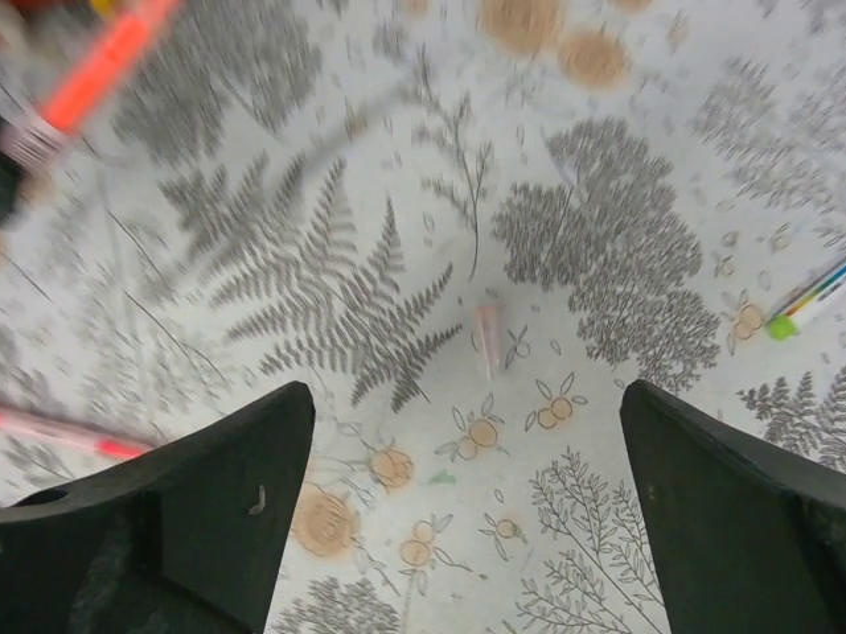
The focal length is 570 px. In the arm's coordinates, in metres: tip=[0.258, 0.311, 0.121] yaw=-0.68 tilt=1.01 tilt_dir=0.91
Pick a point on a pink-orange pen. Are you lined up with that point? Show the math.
Pink-orange pen: pixel (3, 419)
Spot straight below the gripper: (480, 395)
Error right in the picture ≈ -0.219 m
Error up in the picture ≈ -0.009 m
Picture right, in the arm's axes = (cos(yaw), sin(yaw)) = (cos(-0.68), sin(-0.68)) = (0.778, -0.629)
Picture up, in the arm's axes = (-sin(yaw), cos(yaw)) = (0.629, 0.778)
Move = error right × picture right + error up × picture up = -0.219 × (0.778, -0.629) + (-0.009) × (0.629, 0.778) = (-0.176, 0.131) m
New position = tip + move = (0.258, 0.311) + (-0.176, 0.131) = (0.082, 0.442) m
Distance to move = √((-0.176)² + 0.131²) = 0.219 m
Lined up (within 0.02 m)? 0.219 ≥ 0.02, so no
